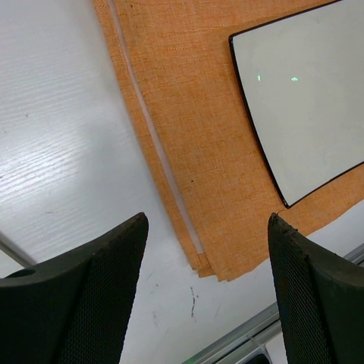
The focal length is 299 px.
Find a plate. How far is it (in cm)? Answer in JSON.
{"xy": [316, 91], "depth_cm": 38.0}
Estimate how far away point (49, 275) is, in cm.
7.4
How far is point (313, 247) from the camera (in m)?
0.10
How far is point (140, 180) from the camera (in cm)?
33.0
